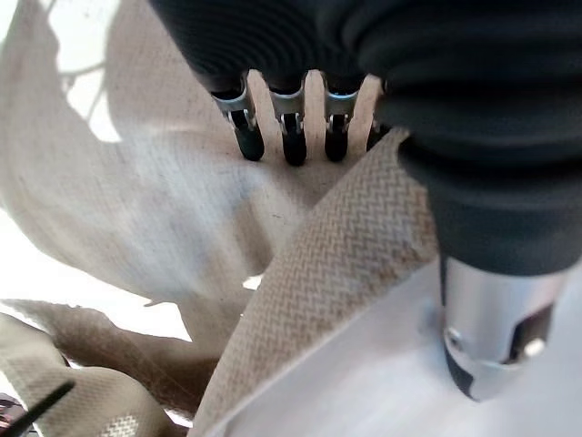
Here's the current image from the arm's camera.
The surface at (x=404, y=191) lies at roughly 8 cm from the camera.
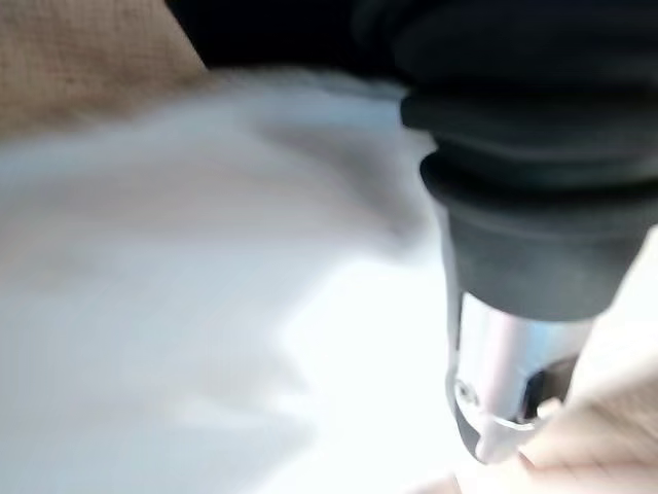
The surface at (x=495, y=251) lies at roughly 9 cm from the camera.
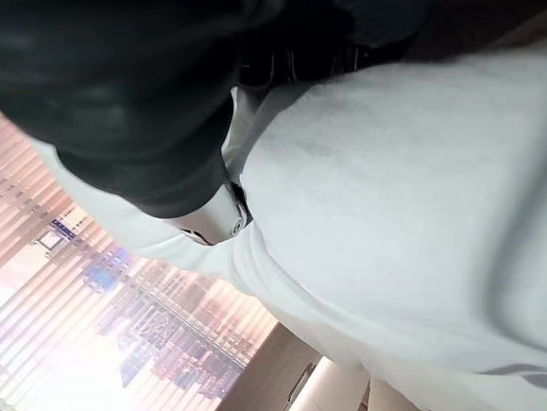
The surface at (x=546, y=293) lies at roughly 8 cm from the camera.
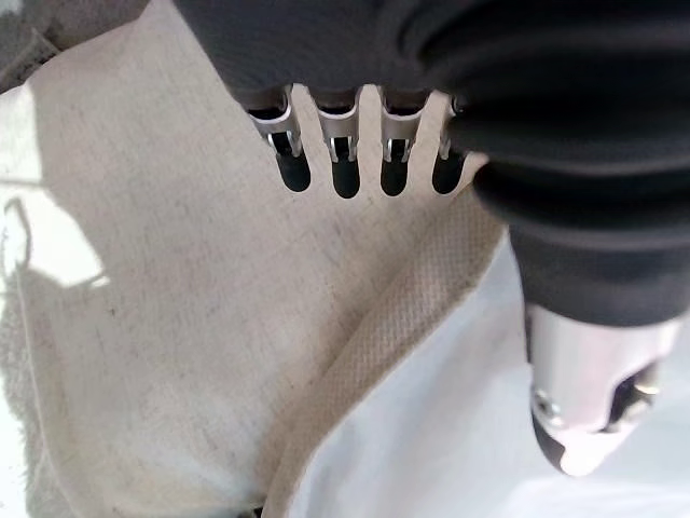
The surface at (x=130, y=356) lies at roughly 25 cm from the camera.
